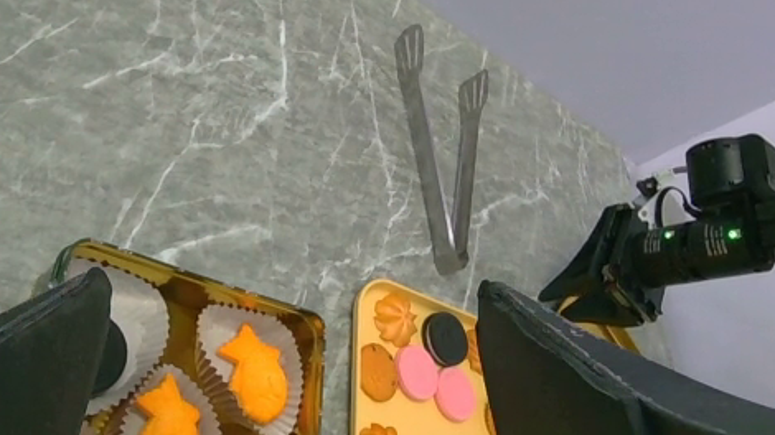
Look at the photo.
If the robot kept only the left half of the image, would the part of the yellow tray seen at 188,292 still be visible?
yes

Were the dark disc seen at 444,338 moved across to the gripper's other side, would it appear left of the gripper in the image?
yes

